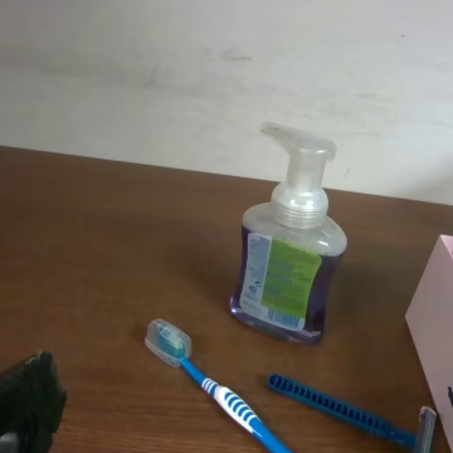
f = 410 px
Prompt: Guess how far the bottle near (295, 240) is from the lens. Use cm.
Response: 29.1

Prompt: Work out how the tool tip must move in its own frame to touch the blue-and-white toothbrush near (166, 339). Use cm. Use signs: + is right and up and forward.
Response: (-7.0, -13.4, 16.3)

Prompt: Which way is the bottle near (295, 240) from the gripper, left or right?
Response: right

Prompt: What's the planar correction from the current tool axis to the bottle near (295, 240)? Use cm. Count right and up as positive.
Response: (2.4, -6.4)

